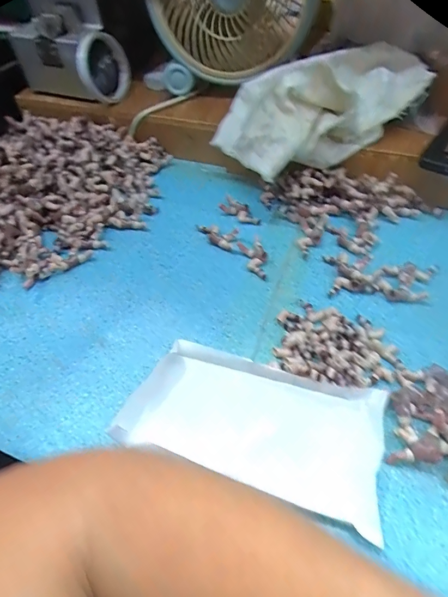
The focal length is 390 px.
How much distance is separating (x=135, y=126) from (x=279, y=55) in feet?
0.69

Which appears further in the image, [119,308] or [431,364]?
[119,308]

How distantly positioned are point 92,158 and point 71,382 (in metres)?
0.29

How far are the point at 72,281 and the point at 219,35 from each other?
13.67 inches

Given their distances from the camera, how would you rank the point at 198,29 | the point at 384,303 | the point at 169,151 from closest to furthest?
the point at 384,303 → the point at 198,29 → the point at 169,151

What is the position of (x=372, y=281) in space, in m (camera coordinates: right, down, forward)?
(0.150, -0.017, 0.397)

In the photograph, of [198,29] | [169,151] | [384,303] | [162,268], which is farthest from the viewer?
[169,151]

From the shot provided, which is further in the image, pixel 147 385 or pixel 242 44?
pixel 242 44

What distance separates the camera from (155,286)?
0.42 m

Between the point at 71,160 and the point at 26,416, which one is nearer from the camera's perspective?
the point at 26,416

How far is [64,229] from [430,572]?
0.46 metres

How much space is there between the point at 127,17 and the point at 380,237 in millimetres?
433

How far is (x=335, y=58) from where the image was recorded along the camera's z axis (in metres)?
0.46

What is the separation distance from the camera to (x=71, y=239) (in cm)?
45.2

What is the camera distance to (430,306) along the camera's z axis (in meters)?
0.39

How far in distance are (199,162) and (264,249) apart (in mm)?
206

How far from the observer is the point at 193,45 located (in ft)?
1.65

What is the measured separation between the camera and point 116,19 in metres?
0.51

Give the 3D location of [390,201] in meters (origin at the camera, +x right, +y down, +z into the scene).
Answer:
(0.194, -0.113, 0.459)

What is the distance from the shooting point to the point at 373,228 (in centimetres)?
44.3

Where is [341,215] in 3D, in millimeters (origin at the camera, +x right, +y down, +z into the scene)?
(142, -99, 473)

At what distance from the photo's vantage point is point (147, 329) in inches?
15.48

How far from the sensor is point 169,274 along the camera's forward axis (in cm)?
42.9
